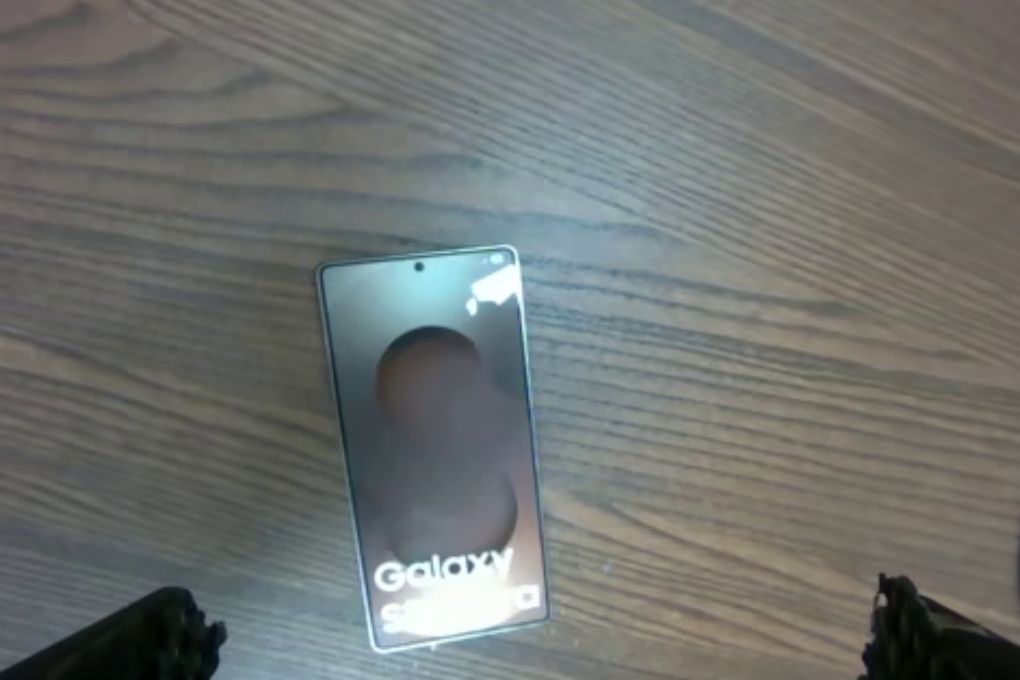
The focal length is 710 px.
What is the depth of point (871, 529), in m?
0.348
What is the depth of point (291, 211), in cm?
27.1
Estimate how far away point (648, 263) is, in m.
0.303
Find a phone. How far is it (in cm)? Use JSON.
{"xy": [421, 310], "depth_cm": 27.6}
